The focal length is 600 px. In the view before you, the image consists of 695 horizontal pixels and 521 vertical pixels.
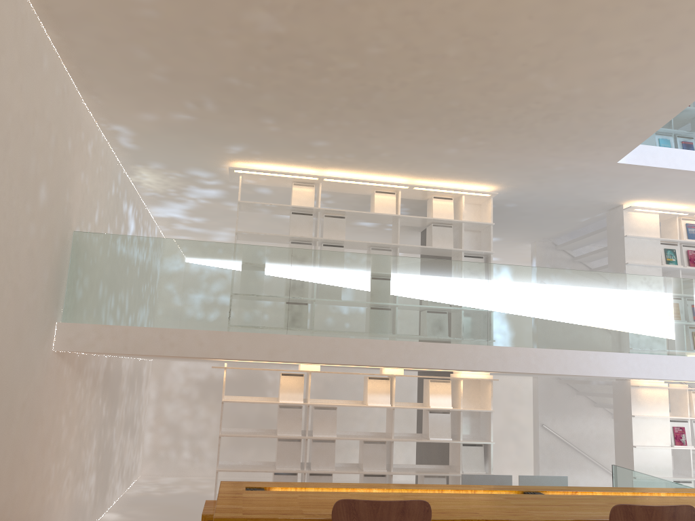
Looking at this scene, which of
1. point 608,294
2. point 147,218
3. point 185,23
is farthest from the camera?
point 147,218

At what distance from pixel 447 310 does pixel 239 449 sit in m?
5.84

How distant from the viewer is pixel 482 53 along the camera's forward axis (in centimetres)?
422

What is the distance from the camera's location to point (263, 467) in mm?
6146

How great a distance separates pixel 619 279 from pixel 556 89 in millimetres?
2128

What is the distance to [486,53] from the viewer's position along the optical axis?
13.9ft

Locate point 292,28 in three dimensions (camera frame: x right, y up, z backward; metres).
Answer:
(-0.37, 1.55, -4.02)

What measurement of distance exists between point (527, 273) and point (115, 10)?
13.2ft

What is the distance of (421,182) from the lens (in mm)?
6753

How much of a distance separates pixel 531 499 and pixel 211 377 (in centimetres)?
783

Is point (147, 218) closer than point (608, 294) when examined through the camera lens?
No

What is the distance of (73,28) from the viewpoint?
4029mm

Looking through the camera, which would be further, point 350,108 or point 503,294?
point 503,294

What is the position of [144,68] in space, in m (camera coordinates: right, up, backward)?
(-1.53, 1.45, -4.53)

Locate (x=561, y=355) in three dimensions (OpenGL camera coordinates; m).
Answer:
(1.93, -0.86, -5.43)

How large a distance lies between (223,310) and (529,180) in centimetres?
358

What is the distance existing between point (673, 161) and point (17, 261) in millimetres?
5856

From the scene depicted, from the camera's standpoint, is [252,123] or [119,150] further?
[119,150]

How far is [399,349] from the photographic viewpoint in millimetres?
5186

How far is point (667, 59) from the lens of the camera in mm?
4224

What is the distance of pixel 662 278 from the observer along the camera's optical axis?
5862mm

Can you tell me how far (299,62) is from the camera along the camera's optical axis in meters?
4.39

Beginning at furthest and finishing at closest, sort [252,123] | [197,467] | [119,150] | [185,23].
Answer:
[197,467] > [119,150] > [252,123] > [185,23]
